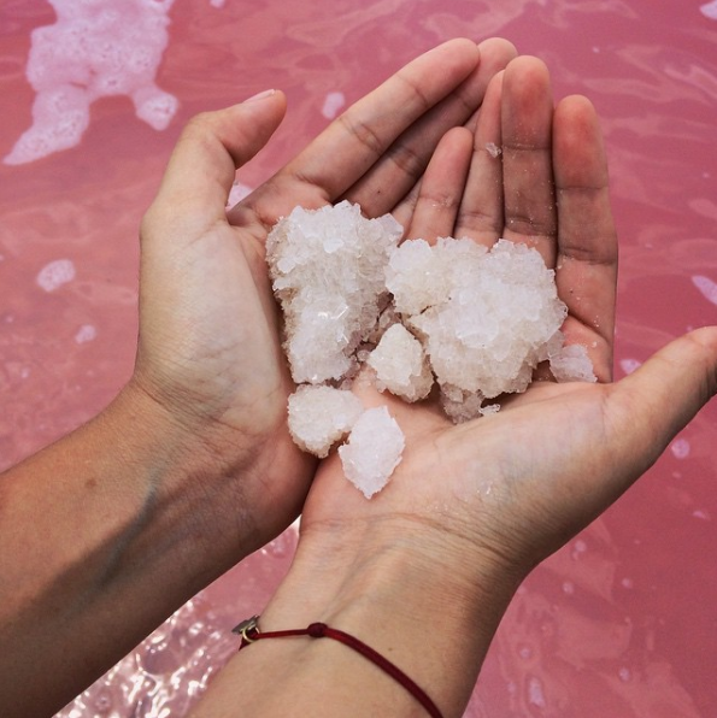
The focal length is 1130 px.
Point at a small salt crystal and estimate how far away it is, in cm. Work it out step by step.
Location: (372, 451)
Edges: (362, 492), (385, 406)
Size in the image = √((385 - 362)² + (492 - 406)²) = 89 px
Actual size ≈ 2.6 cm
Distance = focal length · actual size / size in the image = 1130 · 2.6 / 89 = 33.0 cm
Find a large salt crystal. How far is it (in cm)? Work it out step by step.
Location: (329, 286)
Edges: (315, 382), (344, 201)
Size in the image = √((344 - 315)² + (382 - 201)²) = 183 px
Actual size ≈ 5.9 cm
Distance = focal length · actual size / size in the image = 1130 · 5.9 / 183 = 36.4 cm
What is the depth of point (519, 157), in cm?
37.3
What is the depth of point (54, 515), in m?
0.338
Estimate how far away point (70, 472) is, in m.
0.345
